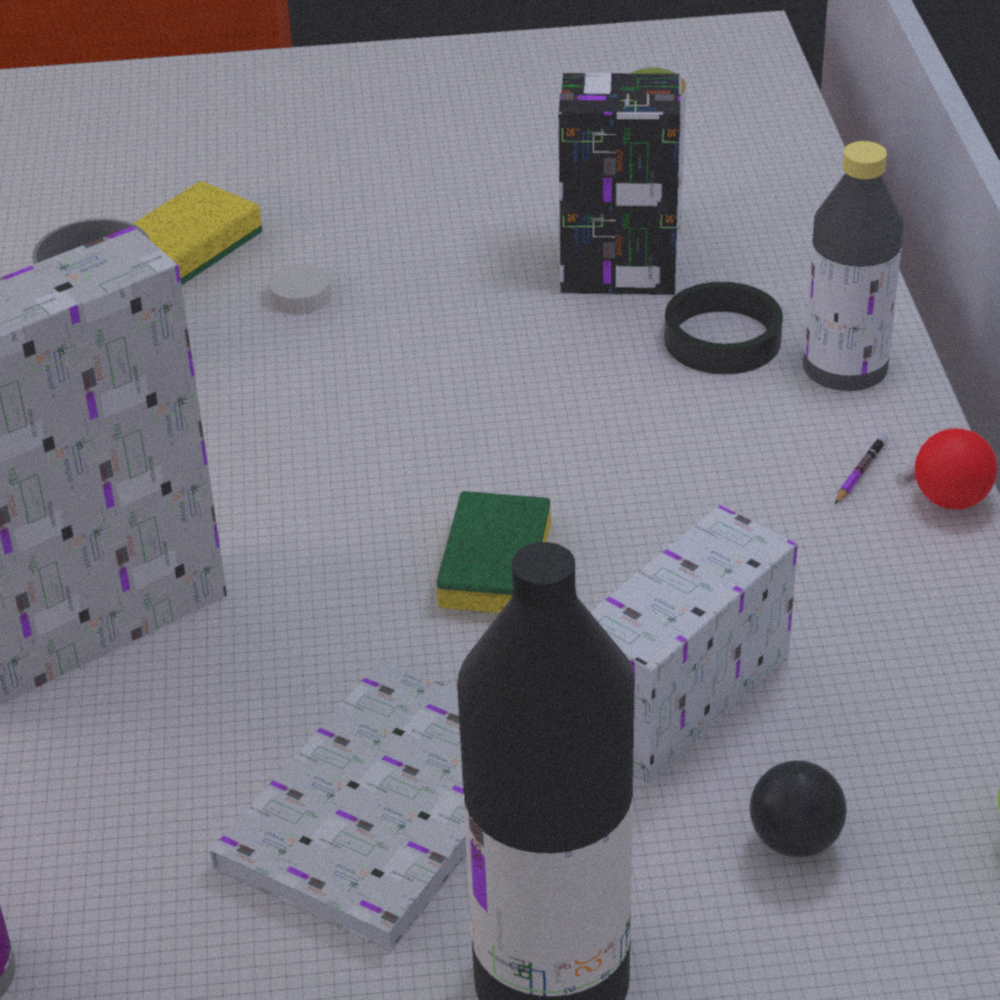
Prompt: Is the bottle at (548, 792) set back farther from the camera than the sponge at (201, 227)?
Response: no

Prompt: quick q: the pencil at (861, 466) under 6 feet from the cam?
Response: yes

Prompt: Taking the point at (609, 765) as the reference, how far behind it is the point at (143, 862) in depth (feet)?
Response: 0.8 feet

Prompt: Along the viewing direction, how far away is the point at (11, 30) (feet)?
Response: 7.4 feet

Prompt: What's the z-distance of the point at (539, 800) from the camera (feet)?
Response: 3.5 feet

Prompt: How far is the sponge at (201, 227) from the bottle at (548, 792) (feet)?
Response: 2.8 feet

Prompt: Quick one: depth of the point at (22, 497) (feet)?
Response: 4.3 feet

